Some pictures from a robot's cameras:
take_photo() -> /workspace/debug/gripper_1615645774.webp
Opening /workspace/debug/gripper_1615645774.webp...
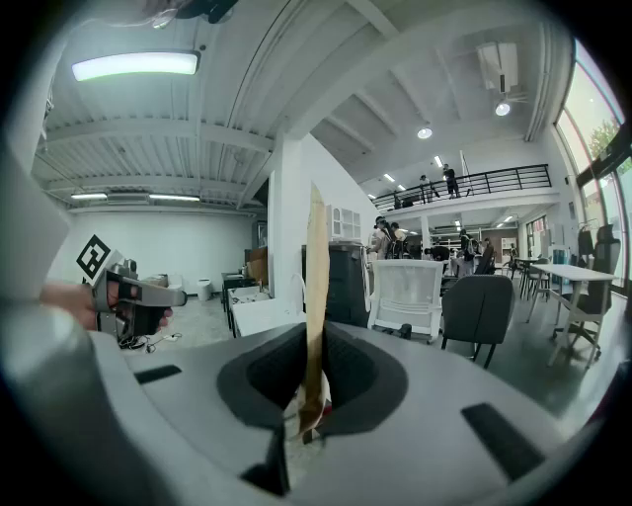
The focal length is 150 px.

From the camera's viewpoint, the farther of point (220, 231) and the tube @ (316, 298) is point (220, 231).
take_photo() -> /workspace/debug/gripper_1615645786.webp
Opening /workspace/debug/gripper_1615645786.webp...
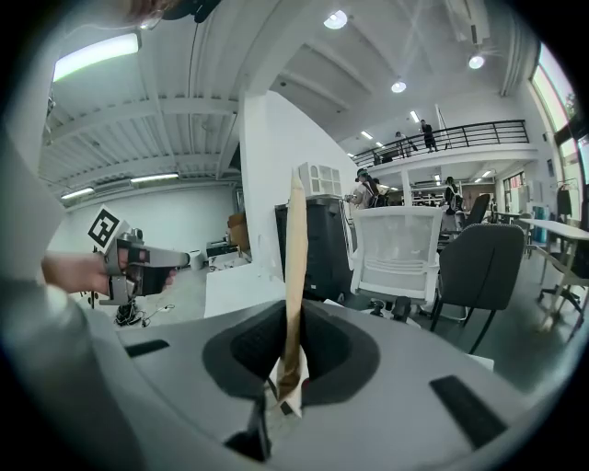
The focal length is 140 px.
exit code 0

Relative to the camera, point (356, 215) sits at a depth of 0.70 meters.
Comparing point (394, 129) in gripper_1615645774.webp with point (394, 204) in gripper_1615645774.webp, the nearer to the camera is point (394, 129) in gripper_1615645774.webp.
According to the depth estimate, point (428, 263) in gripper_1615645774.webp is 0.73 meters from the camera.
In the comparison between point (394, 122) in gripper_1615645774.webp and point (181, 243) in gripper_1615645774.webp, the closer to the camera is point (181, 243) in gripper_1615645774.webp.
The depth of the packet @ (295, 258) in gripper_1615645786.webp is 0.10 meters.
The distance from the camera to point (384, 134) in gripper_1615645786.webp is 4.43 meters.
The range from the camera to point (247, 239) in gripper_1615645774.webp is 4.51 meters.
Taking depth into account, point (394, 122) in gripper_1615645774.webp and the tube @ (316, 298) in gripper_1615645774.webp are 6.84 meters apart.
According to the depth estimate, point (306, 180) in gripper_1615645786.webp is 2.48 meters from the camera.
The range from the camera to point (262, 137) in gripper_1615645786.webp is 1.21 meters.
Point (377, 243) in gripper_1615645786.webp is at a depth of 0.70 meters.
